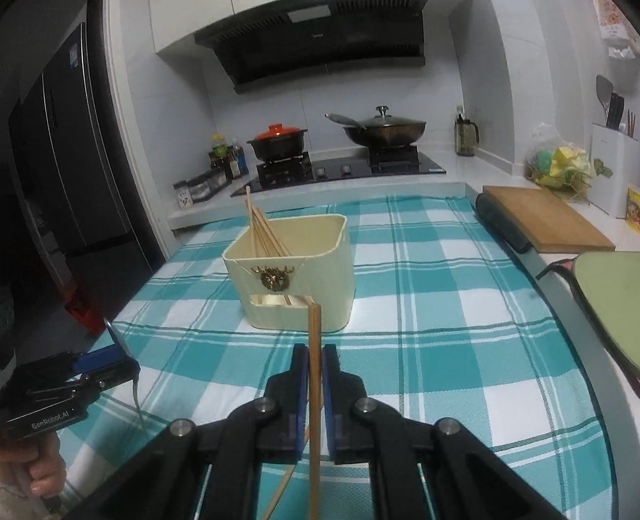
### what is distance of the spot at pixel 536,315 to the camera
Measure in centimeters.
Approximately 30.1 cm

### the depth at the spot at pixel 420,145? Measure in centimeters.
Approximately 117.3 cm

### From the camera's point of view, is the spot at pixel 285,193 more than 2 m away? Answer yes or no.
No

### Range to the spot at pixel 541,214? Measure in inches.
Approximately 15.8 in

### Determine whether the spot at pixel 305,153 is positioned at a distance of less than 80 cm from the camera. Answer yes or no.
No

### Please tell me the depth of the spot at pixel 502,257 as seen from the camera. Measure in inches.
Approximately 17.4 in

